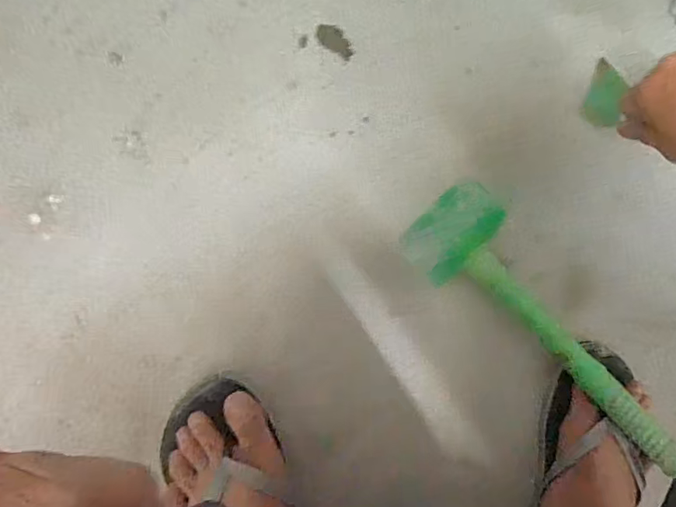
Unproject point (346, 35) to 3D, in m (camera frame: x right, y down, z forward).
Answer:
(0.011, -0.210, 0.460)

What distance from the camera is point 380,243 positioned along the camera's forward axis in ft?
1.540

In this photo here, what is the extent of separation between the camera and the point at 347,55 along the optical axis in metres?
0.463

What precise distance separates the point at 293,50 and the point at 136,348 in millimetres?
313

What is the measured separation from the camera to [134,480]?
12.5 centimetres

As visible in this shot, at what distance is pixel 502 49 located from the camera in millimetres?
468

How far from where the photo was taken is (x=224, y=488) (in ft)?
1.442

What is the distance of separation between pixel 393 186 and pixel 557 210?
0.177 metres

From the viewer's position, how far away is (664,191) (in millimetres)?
477

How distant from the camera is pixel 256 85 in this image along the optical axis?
0.465 meters

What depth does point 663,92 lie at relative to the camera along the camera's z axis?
0.930 ft

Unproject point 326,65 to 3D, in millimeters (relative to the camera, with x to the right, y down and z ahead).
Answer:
(-9, -180, 463)

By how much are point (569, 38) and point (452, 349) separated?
347 millimetres

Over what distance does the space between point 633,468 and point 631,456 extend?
0.011 m

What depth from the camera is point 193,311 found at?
0.478m

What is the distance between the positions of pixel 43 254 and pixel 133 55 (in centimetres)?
19.5

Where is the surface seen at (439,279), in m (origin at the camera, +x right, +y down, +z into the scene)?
(0.096, 0.024, 0.442)

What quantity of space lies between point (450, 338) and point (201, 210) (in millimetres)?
271
